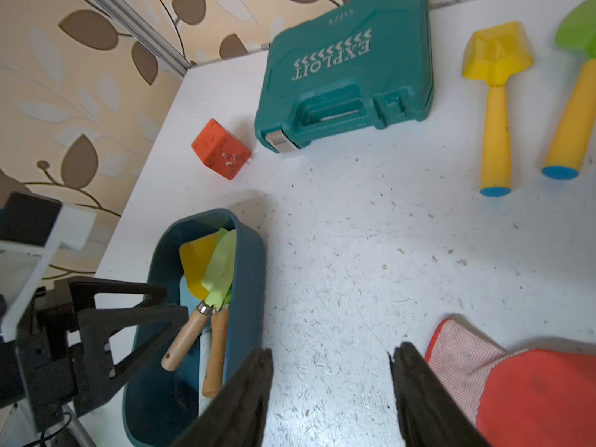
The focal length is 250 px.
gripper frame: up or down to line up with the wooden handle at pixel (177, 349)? The gripper should go down.
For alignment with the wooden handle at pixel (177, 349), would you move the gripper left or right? Should be left.
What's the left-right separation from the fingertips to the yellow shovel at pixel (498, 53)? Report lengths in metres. 0.180 metres to the right or so.
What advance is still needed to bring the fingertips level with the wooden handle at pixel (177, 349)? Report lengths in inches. Around 5.8 inches forward.
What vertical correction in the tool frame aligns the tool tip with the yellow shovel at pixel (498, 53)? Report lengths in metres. Shift 0.116 metres up.
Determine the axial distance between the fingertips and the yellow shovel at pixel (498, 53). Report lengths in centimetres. About 25.1 centimetres, forward only.
